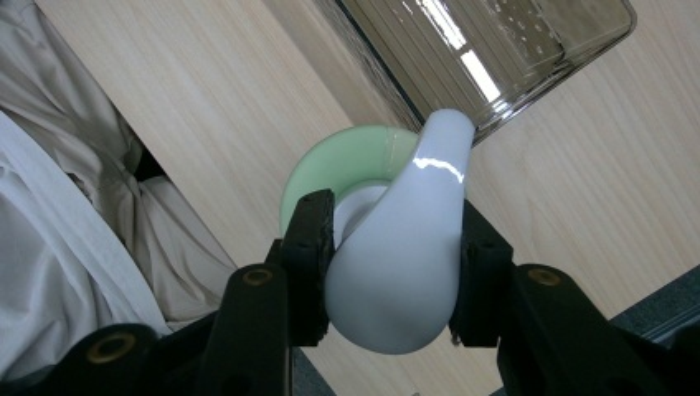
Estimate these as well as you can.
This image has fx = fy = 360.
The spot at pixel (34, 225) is 0 mm above the table.
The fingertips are 213 mm off the table.
